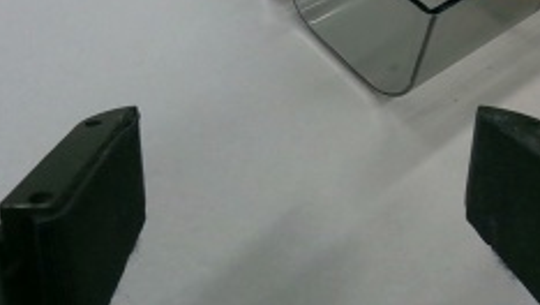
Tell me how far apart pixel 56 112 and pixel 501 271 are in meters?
0.14

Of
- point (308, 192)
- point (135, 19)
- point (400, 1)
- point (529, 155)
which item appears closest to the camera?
point (529, 155)

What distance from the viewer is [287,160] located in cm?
15.4

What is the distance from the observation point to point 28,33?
0.19 m

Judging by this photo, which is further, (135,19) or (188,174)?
(135,19)

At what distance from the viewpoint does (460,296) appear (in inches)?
5.17

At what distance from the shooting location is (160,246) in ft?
0.46

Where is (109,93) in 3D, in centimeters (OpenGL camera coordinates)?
(-5.5, 2.0, -17.0)

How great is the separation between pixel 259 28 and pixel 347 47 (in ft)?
0.12

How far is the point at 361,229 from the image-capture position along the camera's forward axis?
0.14 metres

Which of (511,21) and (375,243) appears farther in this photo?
(511,21)

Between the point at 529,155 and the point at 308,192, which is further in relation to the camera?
the point at 308,192

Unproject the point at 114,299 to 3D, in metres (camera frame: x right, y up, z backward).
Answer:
(-0.040, -0.038, -0.133)

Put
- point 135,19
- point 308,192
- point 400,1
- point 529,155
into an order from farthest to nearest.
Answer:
point 135,19
point 308,192
point 400,1
point 529,155

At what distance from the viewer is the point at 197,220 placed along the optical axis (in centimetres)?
14.4

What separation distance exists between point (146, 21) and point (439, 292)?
0.447ft

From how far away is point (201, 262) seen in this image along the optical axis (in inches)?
5.43

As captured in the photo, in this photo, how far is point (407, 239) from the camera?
140 mm

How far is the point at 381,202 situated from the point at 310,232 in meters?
0.02

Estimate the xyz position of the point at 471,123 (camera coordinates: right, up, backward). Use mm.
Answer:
(64, 9, -160)

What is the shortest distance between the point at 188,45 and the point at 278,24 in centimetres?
3.5

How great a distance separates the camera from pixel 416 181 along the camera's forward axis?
0.490 ft
